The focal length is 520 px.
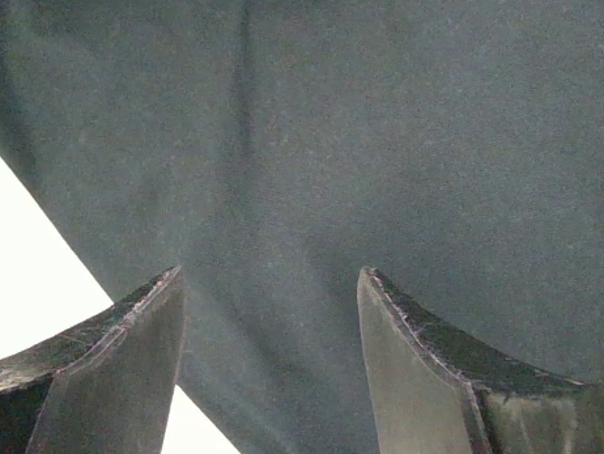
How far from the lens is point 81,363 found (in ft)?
0.262

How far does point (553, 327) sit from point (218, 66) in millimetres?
187

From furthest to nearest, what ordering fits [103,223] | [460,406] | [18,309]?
[18,309], [103,223], [460,406]

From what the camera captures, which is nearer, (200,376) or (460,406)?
(460,406)

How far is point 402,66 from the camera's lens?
21.0cm

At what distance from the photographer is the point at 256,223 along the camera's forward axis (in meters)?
0.230

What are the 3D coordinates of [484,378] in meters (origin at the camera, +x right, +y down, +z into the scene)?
(0.025, 0.021, 0.072)

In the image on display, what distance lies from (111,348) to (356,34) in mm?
165

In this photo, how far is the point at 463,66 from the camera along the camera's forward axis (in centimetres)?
20.8

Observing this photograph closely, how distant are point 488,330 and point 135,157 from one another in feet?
0.579

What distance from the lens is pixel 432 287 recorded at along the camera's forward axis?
233 mm

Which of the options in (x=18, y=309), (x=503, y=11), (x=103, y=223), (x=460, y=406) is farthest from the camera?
(x=18, y=309)

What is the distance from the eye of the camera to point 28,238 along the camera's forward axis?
9.72 inches

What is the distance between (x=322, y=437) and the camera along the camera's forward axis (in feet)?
0.839

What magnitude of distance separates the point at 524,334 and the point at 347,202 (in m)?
0.101

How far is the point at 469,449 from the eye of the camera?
0.057 meters

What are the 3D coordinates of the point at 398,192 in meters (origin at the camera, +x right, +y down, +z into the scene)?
(0.041, -0.015, 0.223)

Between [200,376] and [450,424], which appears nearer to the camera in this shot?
[450,424]

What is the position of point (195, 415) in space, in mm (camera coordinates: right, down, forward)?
(-55, 96, 263)

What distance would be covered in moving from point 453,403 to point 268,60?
0.587ft

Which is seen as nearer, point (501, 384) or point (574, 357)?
point (501, 384)

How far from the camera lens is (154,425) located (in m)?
0.115

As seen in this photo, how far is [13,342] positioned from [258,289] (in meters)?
0.135
